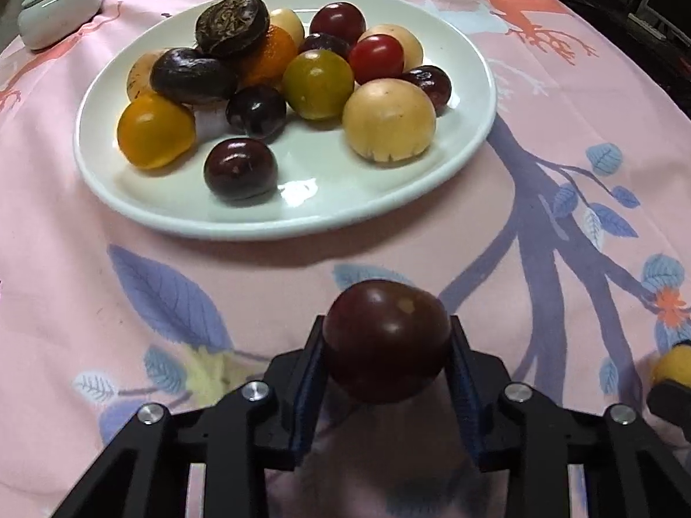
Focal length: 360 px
**For the part of the pink patterned cloth @ <597, 238> to be kept by the crop, which half of the frame should be trimmed off, left or right?**
left

**If you ran np.fliplr on the photo, which side would the pink patterned cloth @ <597, 238> appear on, left or right?**
left

